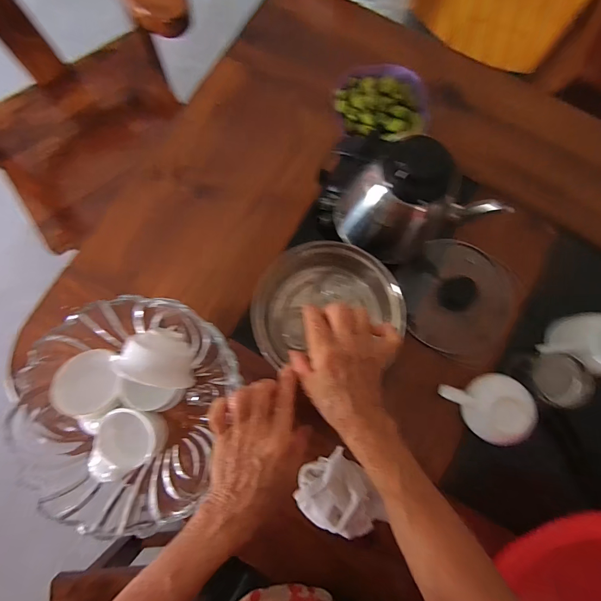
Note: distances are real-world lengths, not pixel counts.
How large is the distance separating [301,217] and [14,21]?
92.2 cm

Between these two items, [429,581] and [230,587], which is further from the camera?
[230,587]

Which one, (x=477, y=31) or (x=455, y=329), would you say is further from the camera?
(x=477, y=31)

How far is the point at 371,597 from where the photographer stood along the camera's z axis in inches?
16.24

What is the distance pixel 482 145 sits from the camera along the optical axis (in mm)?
569

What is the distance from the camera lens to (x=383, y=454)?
305mm

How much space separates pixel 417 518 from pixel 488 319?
28.7 cm

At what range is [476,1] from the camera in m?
1.213

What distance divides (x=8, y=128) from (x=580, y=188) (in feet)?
4.292

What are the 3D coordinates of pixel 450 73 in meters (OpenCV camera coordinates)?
(0.225, -0.342, 0.537)

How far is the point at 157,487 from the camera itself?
389mm

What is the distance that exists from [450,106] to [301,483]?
0.570m

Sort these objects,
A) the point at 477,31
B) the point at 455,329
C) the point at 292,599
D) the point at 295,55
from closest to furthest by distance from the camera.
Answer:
the point at 292,599 < the point at 455,329 < the point at 295,55 < the point at 477,31

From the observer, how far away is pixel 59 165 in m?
0.920

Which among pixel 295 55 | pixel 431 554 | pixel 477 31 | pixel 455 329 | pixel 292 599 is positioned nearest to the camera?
pixel 431 554

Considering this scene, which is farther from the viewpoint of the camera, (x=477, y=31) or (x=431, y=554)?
(x=477, y=31)

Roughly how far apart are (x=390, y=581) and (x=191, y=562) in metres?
0.254

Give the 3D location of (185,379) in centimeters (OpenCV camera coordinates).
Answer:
(-12.4, 8.5, 38.1)

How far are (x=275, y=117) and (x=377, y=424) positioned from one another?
443 mm

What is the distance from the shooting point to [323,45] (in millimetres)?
546

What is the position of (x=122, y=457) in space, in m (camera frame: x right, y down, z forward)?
(-0.189, 0.167, 0.379)

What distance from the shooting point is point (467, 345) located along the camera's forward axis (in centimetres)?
47.0

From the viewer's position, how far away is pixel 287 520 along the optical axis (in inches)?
17.55
